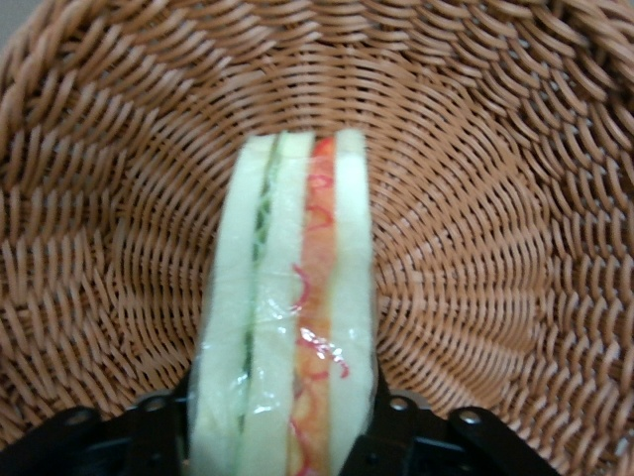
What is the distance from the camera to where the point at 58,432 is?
0.10 meters

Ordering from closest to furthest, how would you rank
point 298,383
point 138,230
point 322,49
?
point 298,383 → point 322,49 → point 138,230

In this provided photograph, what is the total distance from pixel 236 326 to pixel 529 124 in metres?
0.15

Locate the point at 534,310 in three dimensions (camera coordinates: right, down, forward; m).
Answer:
(0.106, 0.033, 0.189)

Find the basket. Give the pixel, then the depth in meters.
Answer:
[494,198], 0.180 meters

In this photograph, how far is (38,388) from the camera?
0.17 m

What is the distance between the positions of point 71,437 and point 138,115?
0.412 ft

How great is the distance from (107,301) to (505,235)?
19.6cm

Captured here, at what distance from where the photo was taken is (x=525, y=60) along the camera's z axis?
0.485ft

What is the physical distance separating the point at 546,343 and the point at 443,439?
0.11 metres

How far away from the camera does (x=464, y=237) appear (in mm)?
183

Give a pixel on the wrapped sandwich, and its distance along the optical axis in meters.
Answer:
[287, 288], 0.111 meters

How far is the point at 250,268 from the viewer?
4.50 inches

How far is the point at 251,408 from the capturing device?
0.10 meters

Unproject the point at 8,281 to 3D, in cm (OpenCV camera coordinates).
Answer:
(-12.8, 1.6, 15.7)

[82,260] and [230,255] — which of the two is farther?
[82,260]

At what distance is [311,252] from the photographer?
115 mm

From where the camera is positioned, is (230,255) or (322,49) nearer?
(230,255)

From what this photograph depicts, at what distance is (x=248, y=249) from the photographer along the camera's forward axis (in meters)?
0.12
